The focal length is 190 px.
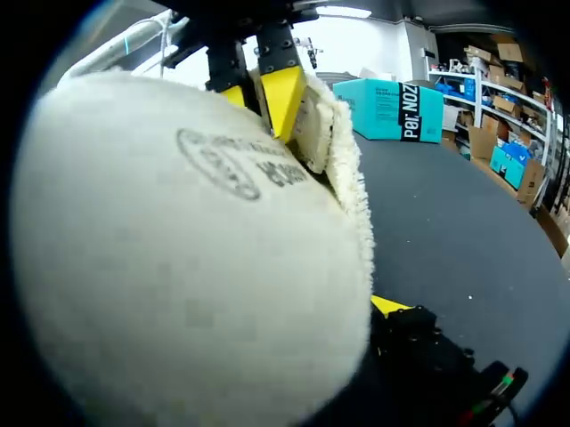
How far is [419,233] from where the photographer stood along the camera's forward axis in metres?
0.14

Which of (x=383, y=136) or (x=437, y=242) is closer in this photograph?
(x=437, y=242)

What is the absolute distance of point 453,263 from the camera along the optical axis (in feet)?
0.37

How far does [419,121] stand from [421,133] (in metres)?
0.03

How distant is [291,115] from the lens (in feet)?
0.26

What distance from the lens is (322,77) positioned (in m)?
2.21

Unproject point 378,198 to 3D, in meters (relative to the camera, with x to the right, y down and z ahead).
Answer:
(0.090, -0.031, 0.191)

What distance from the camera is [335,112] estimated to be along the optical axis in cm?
7.7

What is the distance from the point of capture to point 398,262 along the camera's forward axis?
12.6 cm

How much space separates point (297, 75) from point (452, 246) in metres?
0.17

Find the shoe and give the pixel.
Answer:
(196,240)

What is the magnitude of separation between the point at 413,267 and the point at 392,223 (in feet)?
0.17

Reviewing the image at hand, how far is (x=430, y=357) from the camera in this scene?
0.137 ft

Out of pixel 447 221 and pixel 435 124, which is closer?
pixel 447 221

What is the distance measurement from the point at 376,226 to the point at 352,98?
16.14 inches

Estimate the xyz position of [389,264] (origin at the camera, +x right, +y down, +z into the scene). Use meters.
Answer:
(0.069, 0.028, 0.127)

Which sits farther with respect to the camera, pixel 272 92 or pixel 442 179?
pixel 442 179

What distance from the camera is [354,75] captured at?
7.701ft
